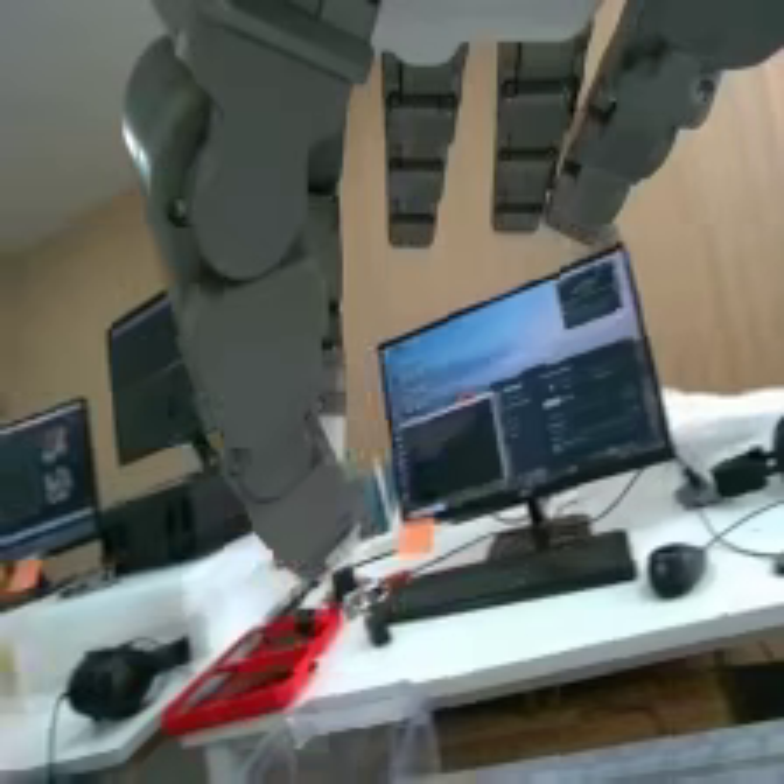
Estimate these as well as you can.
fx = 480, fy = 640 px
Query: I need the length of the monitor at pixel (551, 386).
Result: ~0.527 meters
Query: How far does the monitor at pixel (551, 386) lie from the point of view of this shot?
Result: ~0.961 meters
